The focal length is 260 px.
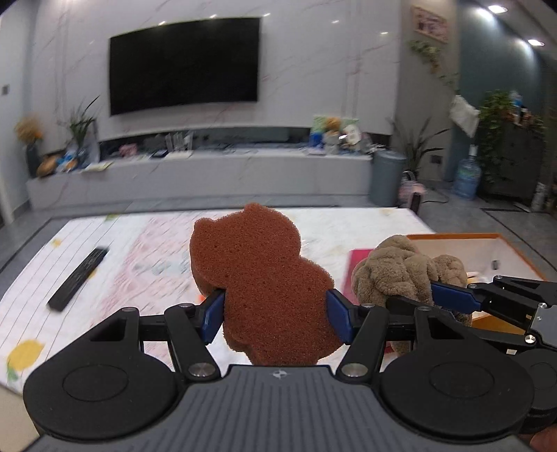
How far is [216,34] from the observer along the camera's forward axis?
136.7cm

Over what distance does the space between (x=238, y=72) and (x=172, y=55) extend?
509mm

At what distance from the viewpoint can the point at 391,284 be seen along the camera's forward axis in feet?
0.532

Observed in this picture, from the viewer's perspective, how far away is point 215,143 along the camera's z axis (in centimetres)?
188.6

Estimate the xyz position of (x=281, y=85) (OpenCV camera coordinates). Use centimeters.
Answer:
(1.7, -110.6, 170.2)

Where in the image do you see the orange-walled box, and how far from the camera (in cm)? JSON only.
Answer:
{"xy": [452, 238], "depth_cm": 41.9}

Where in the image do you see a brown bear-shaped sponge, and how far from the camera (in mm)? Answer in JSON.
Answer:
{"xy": [257, 278], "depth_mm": 130}

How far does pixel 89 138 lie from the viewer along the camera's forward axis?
1636 millimetres

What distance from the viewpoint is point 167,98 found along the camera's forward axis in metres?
1.560

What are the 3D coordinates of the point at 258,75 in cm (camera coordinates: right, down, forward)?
(-14.5, -111.9, 157.2)

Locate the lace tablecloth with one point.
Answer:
(146, 250)

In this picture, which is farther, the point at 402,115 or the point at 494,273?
the point at 402,115

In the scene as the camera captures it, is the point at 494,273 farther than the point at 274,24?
No

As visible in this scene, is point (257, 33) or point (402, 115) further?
point (402, 115)

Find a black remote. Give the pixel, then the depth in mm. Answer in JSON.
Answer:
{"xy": [78, 278], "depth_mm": 414}

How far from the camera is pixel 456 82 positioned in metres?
1.725

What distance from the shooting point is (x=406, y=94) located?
1801mm

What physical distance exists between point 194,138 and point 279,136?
66.6cm

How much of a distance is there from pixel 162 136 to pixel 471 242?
2.034 m

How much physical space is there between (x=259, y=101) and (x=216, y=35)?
2.011ft

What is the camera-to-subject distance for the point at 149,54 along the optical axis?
135.4 centimetres
